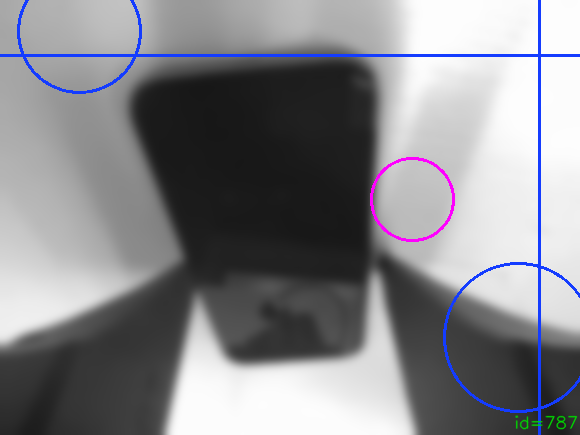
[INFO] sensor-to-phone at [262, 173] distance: 11.3 cm
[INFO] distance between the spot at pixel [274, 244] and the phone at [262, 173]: 3.0 cm
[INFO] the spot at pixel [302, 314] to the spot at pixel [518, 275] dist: 9.9 cm
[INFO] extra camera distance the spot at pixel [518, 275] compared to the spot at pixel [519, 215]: 2.3 cm
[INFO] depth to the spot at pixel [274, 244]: 13.2 cm
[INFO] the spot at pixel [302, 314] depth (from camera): 15.7 cm
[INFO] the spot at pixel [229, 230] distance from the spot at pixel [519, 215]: 11.0 cm
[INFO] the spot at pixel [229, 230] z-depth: 12.8 cm
